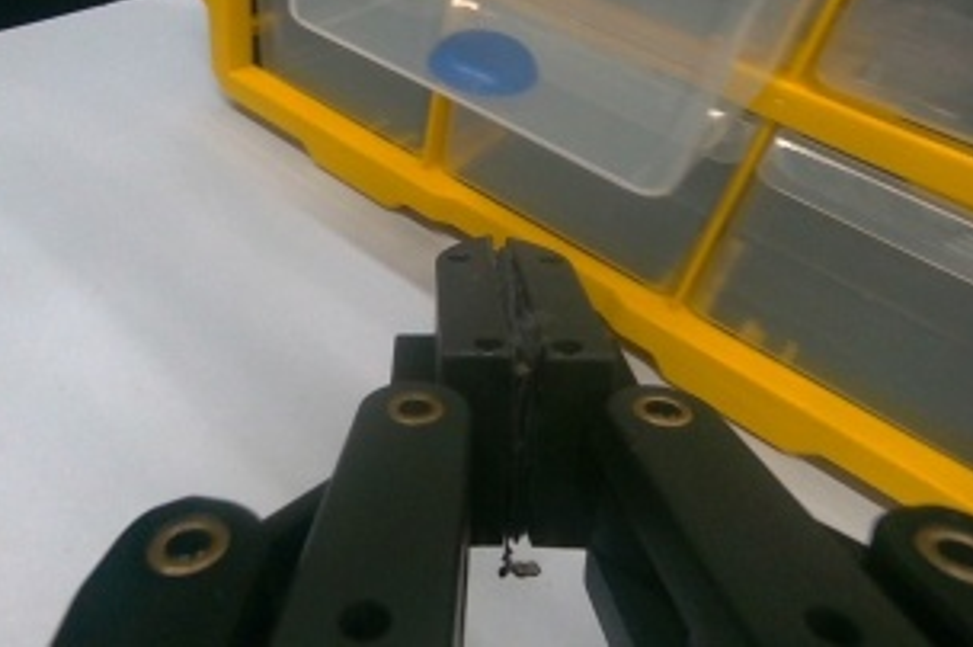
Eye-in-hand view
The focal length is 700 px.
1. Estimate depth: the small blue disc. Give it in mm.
160
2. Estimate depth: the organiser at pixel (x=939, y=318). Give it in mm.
206
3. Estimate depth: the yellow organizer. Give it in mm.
195
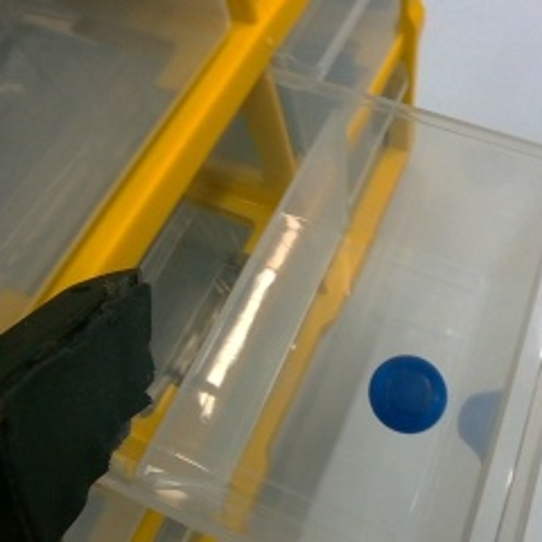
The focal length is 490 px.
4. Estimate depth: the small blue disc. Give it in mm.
177
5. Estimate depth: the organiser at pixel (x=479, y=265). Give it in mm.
191
